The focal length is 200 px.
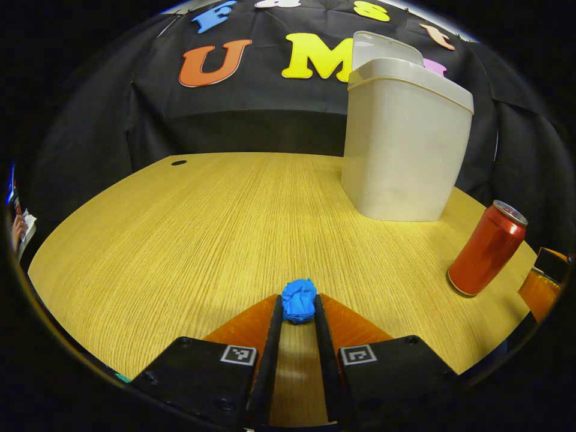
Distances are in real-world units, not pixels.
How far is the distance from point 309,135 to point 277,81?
0.259m

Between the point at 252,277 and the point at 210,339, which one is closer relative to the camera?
the point at 210,339

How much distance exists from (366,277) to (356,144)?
0.225 meters

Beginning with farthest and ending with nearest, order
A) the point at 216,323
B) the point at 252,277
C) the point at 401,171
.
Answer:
the point at 401,171
the point at 252,277
the point at 216,323

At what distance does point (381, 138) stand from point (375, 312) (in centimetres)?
22.1

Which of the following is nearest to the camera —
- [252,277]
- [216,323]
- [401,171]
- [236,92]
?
[216,323]

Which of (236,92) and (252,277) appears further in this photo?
(236,92)

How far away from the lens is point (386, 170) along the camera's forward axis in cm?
22.2

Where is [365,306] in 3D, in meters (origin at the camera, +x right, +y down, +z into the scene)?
(0.064, 0.087, 0.135)

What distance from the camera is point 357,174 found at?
0.269m

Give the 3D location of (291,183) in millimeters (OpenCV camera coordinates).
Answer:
(6, -72, 366)

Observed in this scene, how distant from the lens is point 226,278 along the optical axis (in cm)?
16.0

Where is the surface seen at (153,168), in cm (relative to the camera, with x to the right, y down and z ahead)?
(-43.2, -17.4, 48.3)

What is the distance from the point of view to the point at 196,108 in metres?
0.529

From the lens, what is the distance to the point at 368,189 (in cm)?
24.8

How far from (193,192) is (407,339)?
36.1cm

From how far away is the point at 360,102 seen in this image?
22.6 centimetres

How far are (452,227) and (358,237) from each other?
203 millimetres

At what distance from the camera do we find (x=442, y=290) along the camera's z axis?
13.7 cm

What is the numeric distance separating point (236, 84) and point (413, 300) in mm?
768

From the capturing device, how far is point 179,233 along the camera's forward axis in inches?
8.38

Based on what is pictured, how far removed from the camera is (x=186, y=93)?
1.614 feet

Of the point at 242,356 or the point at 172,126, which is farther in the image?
the point at 172,126
